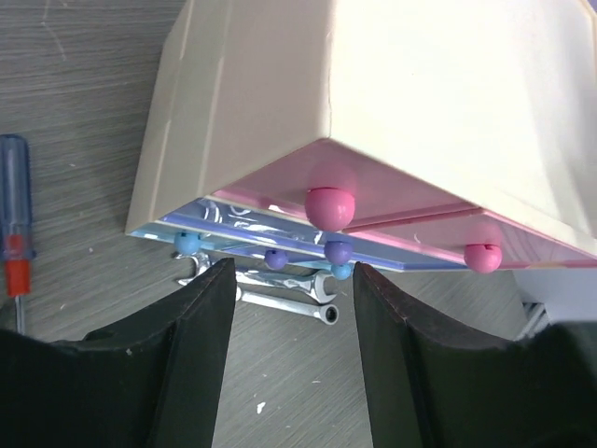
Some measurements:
Prompt: Sweeping the gripper from the image's right edge toward its left edge, which object does it meet first, the knob @ (328, 205) or the blue-handled screwdriver @ (15, 179)?
a: the knob
b: the blue-handled screwdriver
Response: a

Prompt: If a sideways scanning beam hits the knob @ (328, 205) after the blue-handled screwdriver @ (15, 179), is it travelling toward the left or right?
a: right
b: left
Response: a

Prompt: If the two were slid sideways, each keeping its distance from the camera, until they overlapped in the picture, which of the knob @ (328, 205) or the blue-handled screwdriver @ (15, 179) would be partly hidden?
a: the blue-handled screwdriver
b: the knob
Response: a

Prompt: Leaving out the nearer of the knob @ (328, 205) and the blue-handled screwdriver @ (15, 179) to the camera, is the blue-handled screwdriver @ (15, 179) the one left?
a: no
b: yes
Response: b

